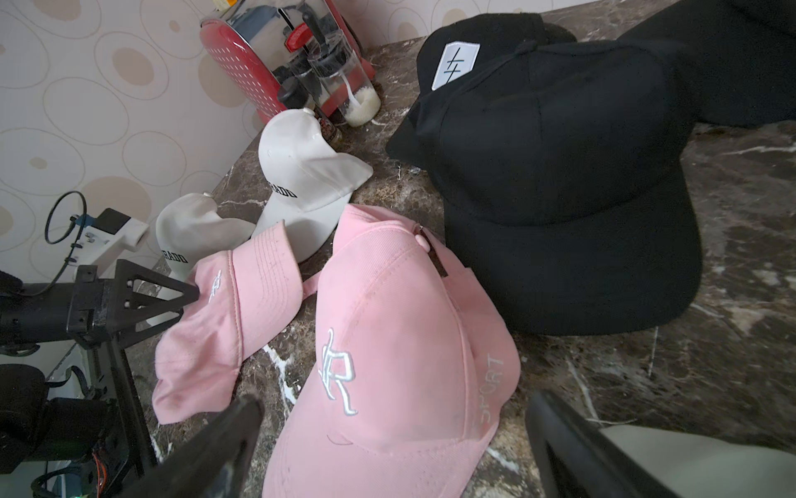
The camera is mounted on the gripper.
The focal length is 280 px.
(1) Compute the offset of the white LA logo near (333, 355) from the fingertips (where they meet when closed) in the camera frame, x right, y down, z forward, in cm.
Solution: -4.1, 1.3, 8.1
